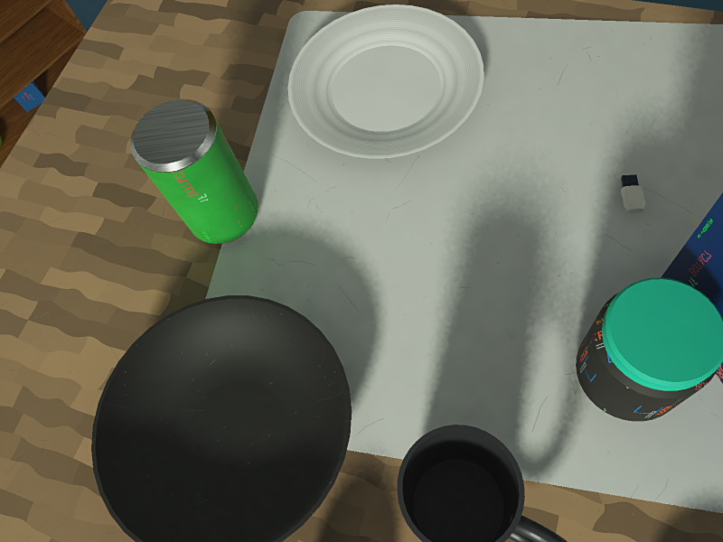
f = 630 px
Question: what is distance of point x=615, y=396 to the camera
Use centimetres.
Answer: 41.8

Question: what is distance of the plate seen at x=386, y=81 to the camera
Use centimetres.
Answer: 61.0

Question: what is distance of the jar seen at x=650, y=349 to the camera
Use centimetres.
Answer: 38.1

